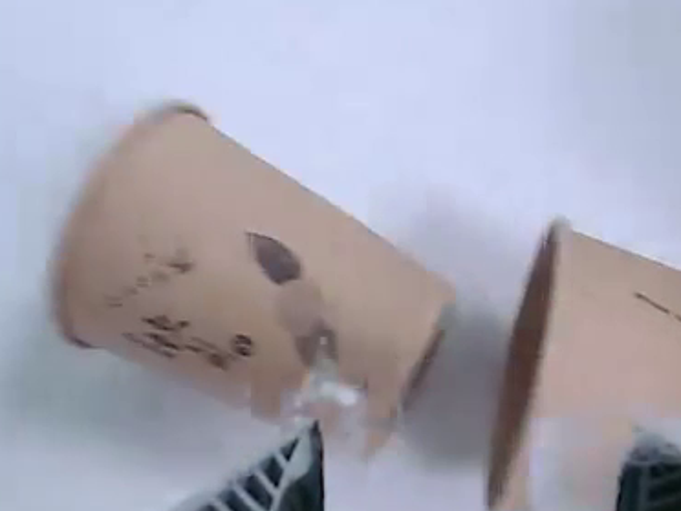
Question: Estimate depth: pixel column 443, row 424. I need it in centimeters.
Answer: 23.5 centimeters.

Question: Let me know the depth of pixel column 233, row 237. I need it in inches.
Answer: 7.6 inches.

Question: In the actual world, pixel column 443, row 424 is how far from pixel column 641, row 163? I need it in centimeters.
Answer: 10.0 centimeters.

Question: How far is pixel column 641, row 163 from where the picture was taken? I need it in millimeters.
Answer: 252 millimeters.

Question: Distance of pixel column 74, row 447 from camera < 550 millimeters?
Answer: Yep.

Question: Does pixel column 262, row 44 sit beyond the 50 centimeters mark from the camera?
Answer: Nope.

